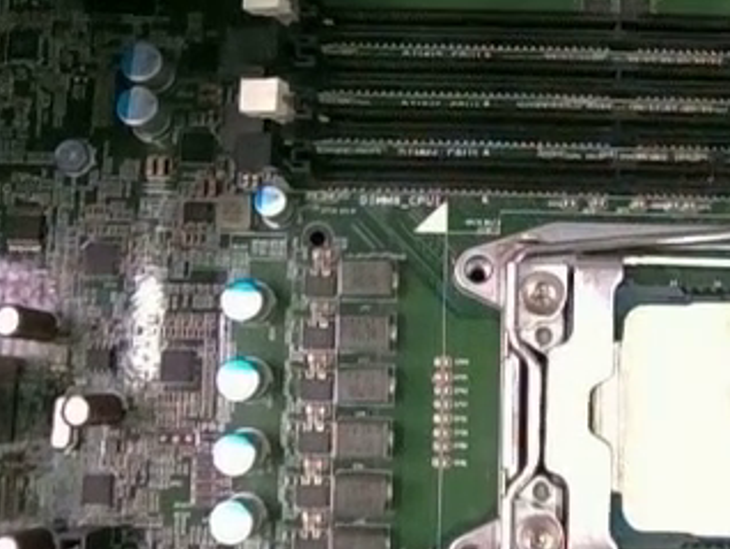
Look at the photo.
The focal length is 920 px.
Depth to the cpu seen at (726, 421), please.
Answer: 16.3 cm.
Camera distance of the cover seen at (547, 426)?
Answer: 17.0 cm.
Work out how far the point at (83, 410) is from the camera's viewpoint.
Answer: 17.4 cm.
